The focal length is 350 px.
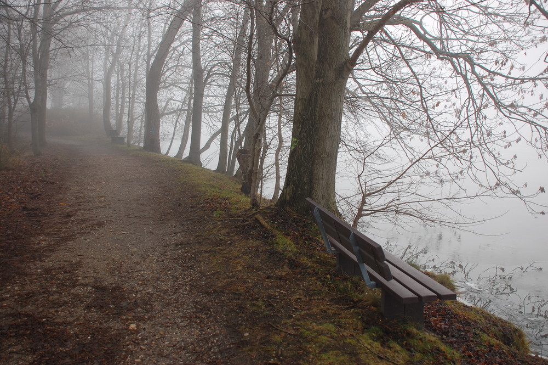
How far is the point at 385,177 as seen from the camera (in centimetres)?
680

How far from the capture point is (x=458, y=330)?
11.3 feet

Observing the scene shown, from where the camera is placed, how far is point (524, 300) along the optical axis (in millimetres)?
7078

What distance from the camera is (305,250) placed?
4.75 m

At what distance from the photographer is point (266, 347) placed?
2787 millimetres

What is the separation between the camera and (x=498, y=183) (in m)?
5.62

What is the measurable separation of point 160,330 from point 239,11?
16.9 ft

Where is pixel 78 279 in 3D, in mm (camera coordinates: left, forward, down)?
(2119, 3773, 1043)

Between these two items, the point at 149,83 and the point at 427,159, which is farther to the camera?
the point at 149,83

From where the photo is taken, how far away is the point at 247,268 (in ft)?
14.0

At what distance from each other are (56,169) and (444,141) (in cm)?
1017

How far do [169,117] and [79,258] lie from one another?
2571 centimetres

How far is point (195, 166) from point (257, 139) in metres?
8.04

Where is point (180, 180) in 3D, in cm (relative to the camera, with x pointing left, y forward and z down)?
(261, 974, -6)

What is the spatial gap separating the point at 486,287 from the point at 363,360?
6590mm

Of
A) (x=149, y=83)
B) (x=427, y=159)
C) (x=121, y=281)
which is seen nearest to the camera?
(x=121, y=281)

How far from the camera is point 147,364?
2.56 meters

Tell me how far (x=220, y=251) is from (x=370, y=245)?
2.51 meters

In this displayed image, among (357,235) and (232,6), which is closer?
(357,235)

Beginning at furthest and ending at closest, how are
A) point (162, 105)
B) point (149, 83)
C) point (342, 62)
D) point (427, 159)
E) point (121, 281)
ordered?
point (162, 105) → point (149, 83) → point (427, 159) → point (342, 62) → point (121, 281)

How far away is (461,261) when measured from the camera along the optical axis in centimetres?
980

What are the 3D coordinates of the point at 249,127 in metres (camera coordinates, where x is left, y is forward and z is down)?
(0.69, 9.91, -1.57)

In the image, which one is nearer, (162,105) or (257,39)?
(257,39)
